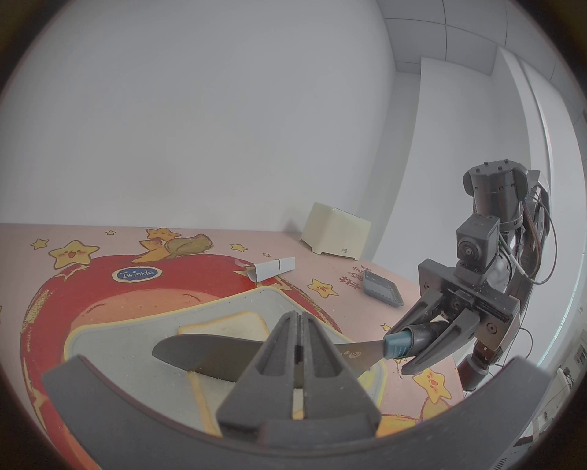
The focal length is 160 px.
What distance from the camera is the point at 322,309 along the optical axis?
22.5cm

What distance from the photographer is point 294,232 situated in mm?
712

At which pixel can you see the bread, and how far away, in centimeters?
(226, 324), 13.7 centimeters

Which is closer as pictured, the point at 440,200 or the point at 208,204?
the point at 208,204

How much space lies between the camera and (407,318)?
11.3cm

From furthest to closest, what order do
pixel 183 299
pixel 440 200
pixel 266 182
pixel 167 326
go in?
pixel 440 200 → pixel 266 182 → pixel 183 299 → pixel 167 326

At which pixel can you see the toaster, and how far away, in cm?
(334, 232), 50.6 cm

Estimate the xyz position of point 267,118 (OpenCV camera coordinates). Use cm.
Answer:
(-7.5, -33.1, 39.0)

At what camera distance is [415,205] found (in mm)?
1054

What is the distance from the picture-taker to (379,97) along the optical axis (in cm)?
94.6

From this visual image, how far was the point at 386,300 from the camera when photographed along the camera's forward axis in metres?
0.305

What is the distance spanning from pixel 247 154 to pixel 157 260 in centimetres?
33.5

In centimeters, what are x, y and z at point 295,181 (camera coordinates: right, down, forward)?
(0.6, -20.1, 59.4)

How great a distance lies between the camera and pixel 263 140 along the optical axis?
412 millimetres

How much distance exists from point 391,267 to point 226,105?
141.5 centimetres

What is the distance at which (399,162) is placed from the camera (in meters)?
1.146

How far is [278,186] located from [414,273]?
1.255m

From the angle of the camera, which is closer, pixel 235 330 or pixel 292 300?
pixel 235 330

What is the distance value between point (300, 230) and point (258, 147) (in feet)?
1.402
